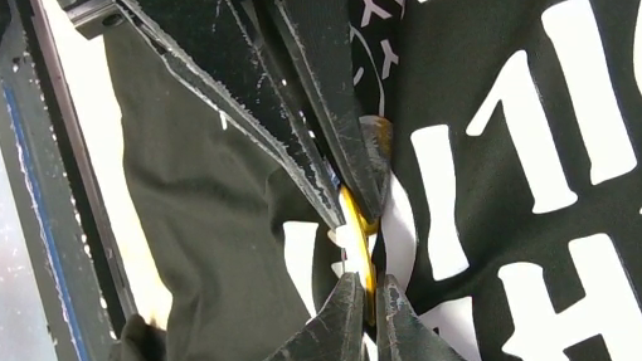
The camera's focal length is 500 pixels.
Centering the tool tip on the T-shirt near (565, 67) calls for a sideways translation of 51mm right.
Along the gripper's pointing direction, the T-shirt near (565, 67) lies ahead of the fingertips by 32mm.
